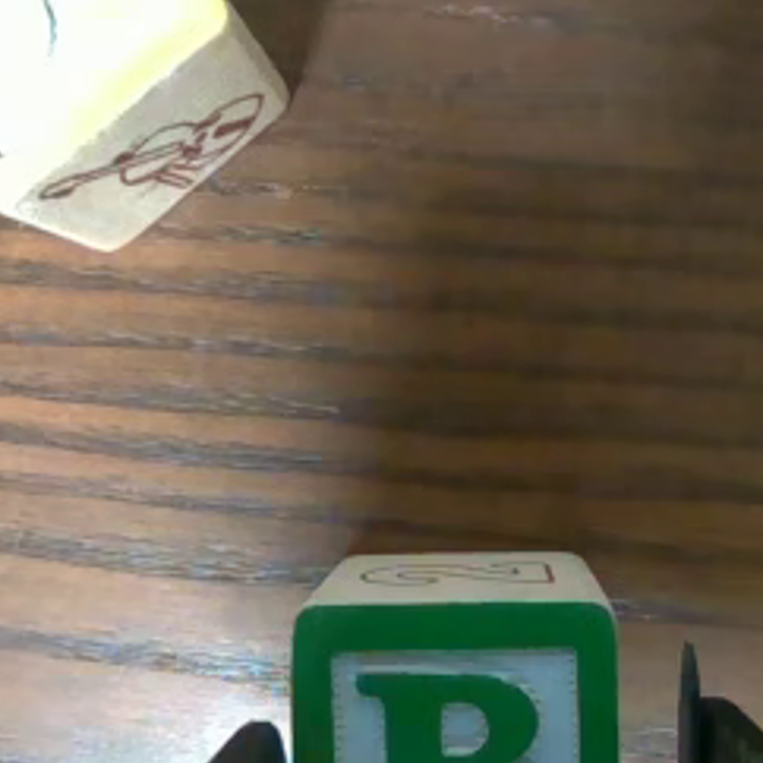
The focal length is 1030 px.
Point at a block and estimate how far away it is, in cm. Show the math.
Location: (455, 644)
Edges: (294, 738), (616, 733)
Apparent span = √((616 − 294)² + (738 − 733)²) = 322 px
Physical span ≈ 2.8 cm
Distance from the camera = focal length × physical span ÷ apparent span = 1030 × 2.8 ÷ 322 = 9.0 cm
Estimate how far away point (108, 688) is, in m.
0.126
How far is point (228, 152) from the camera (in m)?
0.121
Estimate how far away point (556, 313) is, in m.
0.123
